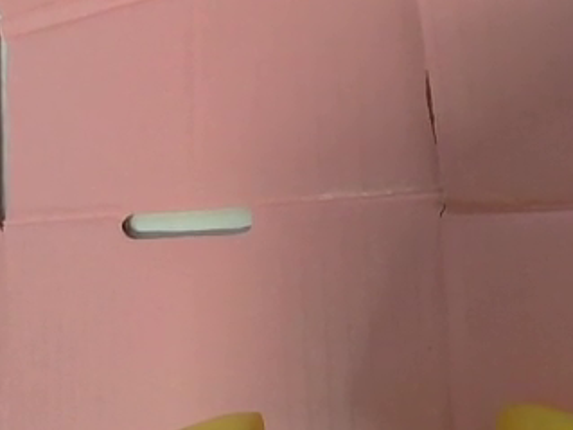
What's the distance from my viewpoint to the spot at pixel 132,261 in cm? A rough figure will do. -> 13
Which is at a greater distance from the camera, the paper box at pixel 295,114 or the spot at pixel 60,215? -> spot at pixel 60,215
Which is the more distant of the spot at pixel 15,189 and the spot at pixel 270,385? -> spot at pixel 15,189
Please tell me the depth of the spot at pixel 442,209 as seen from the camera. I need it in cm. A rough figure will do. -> 9
